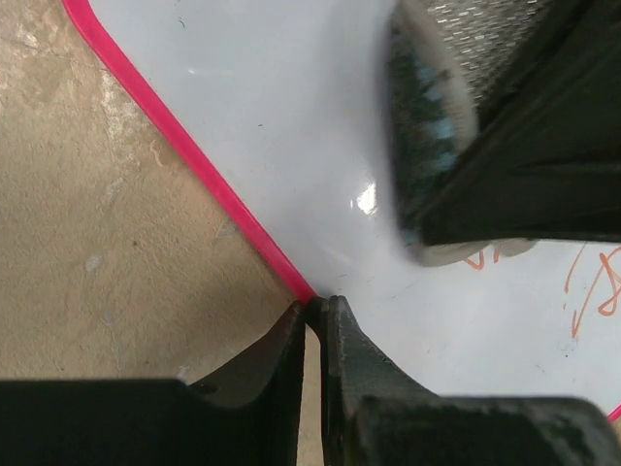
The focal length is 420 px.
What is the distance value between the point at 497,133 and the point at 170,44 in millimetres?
91

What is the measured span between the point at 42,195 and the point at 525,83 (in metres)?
0.14

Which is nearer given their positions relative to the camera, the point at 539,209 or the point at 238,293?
the point at 539,209

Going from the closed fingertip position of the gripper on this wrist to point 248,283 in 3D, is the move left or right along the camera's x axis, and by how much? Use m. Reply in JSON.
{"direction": "left", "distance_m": 0.024}

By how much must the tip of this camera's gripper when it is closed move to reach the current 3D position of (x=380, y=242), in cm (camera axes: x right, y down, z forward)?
(2.2, -2.2, 0.1)

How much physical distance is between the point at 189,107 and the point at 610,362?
22.8cm

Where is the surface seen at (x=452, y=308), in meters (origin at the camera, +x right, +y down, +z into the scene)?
(0.058, 0.031, 0.165)

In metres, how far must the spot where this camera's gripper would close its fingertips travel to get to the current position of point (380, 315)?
0.03

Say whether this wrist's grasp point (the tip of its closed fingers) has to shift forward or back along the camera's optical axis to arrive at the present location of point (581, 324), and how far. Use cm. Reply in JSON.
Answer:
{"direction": "forward", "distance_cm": 3.8}

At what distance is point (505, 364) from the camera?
0.594 feet

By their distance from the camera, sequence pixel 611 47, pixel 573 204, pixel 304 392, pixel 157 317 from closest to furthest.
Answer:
pixel 611 47 → pixel 573 204 → pixel 157 317 → pixel 304 392

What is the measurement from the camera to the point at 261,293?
14.5 centimetres

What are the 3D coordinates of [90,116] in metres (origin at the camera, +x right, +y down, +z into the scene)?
(-0.060, -0.032, 0.119)

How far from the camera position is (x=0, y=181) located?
0.388 ft

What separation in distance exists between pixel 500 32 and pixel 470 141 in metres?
0.03

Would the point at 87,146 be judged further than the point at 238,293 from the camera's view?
No

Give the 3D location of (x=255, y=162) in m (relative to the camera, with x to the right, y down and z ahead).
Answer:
(-0.017, -0.022, 0.131)

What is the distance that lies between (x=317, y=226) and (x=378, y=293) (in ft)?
0.12

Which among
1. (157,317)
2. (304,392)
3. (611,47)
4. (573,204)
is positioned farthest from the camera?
(304,392)

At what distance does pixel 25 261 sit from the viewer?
0.410 ft

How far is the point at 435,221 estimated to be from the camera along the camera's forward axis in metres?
0.13

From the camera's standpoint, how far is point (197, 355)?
14.6 centimetres

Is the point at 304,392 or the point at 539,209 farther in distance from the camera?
the point at 304,392

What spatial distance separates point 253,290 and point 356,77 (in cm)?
7.8

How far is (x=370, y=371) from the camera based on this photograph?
85 millimetres

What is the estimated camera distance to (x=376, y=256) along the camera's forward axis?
5.92 inches

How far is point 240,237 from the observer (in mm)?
138
